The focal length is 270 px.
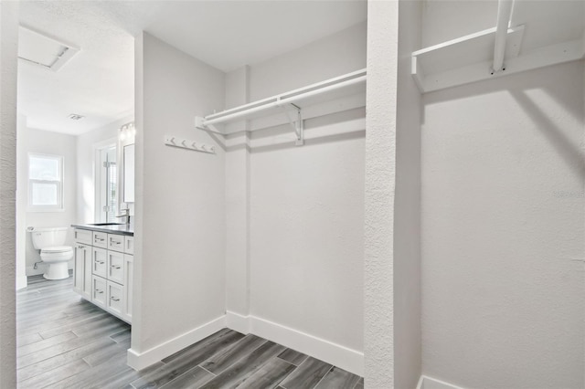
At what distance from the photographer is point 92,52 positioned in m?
2.10

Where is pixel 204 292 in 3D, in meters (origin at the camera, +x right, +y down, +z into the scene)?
(-0.73, 0.81, 2.24)

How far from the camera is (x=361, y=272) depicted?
5.75 feet

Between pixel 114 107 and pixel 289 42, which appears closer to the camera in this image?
pixel 289 42

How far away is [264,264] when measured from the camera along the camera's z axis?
222 cm

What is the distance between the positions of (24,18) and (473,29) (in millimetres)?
2634

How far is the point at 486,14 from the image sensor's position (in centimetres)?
136

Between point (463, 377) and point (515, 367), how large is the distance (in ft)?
0.80

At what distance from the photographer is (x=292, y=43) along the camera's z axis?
2.01 metres

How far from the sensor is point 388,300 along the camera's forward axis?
957 millimetres

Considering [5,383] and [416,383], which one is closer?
[5,383]

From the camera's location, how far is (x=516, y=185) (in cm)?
130

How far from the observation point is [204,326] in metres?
2.21

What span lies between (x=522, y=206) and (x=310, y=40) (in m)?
1.68

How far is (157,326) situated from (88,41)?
6.90 ft

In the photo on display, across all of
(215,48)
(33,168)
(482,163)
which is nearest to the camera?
(482,163)

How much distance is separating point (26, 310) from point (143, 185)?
234cm

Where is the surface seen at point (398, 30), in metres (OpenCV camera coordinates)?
(0.40, -0.62, 1.02)

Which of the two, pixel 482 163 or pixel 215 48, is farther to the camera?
pixel 215 48

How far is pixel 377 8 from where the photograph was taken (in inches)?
40.1

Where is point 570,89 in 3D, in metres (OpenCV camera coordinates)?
(1.23, -0.47, 1.20)

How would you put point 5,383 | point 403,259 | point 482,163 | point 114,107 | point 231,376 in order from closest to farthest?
point 5,383
point 403,259
point 482,163
point 231,376
point 114,107

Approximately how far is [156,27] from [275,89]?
90cm
